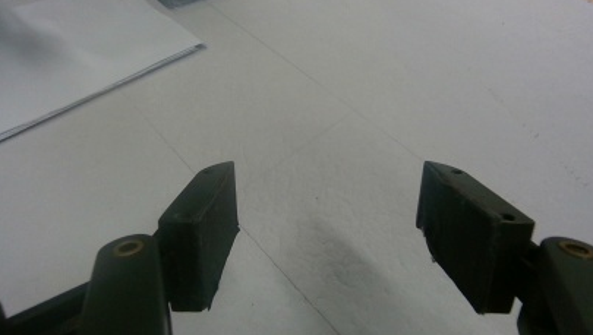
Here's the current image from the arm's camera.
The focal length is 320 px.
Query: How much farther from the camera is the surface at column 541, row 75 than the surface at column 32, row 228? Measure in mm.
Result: 96
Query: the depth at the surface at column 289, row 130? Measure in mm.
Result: 169
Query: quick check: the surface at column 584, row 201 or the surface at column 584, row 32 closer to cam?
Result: surface at column 584, row 201
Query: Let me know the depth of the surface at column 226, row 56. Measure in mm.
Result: 200
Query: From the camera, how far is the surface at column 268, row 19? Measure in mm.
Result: 229
